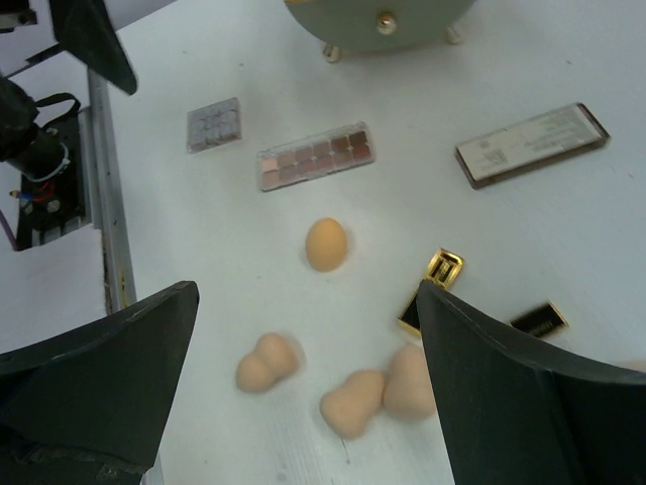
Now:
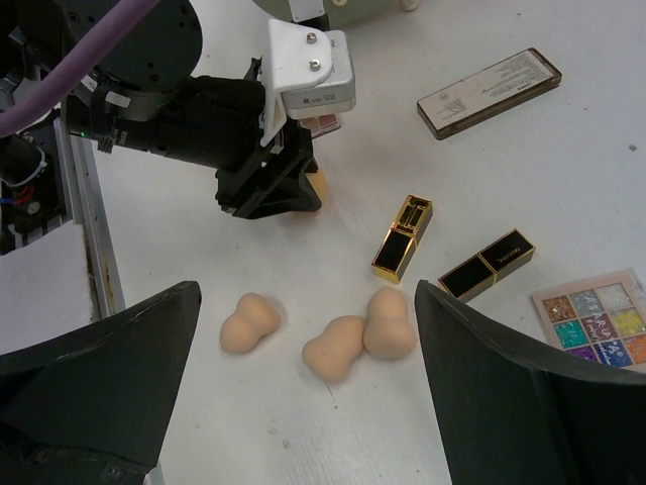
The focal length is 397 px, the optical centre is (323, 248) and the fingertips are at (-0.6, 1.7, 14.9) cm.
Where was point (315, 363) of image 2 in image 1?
[331, 414]
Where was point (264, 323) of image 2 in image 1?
[282, 365]
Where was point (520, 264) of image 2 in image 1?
[550, 337]
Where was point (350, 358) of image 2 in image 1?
[368, 413]
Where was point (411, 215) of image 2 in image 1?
[440, 270]
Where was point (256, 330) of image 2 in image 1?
[273, 371]
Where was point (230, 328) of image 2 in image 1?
[247, 366]
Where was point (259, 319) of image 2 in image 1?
[277, 360]
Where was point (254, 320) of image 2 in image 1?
[272, 361]
